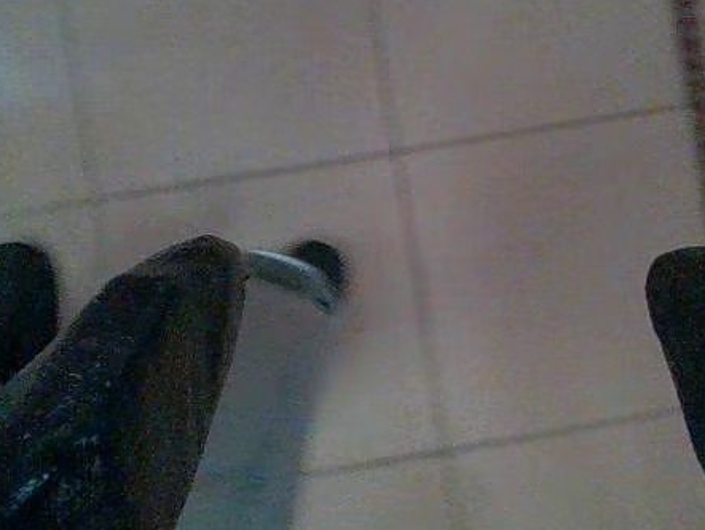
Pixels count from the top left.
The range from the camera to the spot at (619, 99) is 59.5 cm.
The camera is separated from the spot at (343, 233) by 62.2 cm.
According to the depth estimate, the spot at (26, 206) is 63.2 cm from the camera.
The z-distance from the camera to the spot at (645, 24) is 58.9 cm.
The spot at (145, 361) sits 6.9 cm from the camera.
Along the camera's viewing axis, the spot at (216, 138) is 61.8 cm out.
